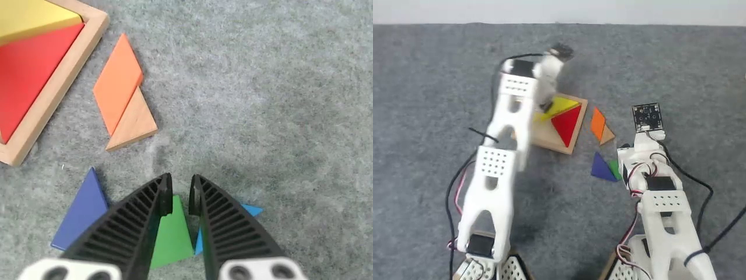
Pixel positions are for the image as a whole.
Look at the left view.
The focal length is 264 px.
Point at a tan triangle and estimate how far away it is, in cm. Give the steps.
Location: (135, 125)
Opposite edges: (121, 118), (152, 134)
Apparent size = √((152 - 121)² + (134 - 118)²) = 35 px
Actual size ≈ 2.4 cm
Distance = focal length × actual size / apparent size = 264 × 2.4 / 35 = 18.1 cm
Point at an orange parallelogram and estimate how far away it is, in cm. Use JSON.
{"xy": [117, 81], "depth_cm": 18.4}
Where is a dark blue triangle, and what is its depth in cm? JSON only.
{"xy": [82, 213], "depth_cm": 15.8}
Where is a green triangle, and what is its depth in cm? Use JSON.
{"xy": [172, 236], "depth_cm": 15.8}
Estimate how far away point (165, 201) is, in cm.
11.6
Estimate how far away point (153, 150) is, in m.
0.179
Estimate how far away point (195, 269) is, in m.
0.160
